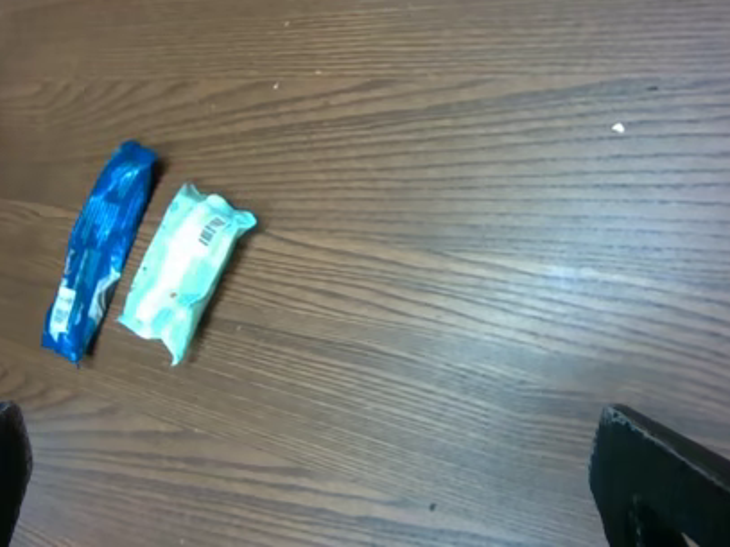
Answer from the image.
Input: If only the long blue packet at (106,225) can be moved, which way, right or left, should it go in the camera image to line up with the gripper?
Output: Right
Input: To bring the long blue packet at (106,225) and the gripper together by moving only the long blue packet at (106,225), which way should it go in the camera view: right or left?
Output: Right
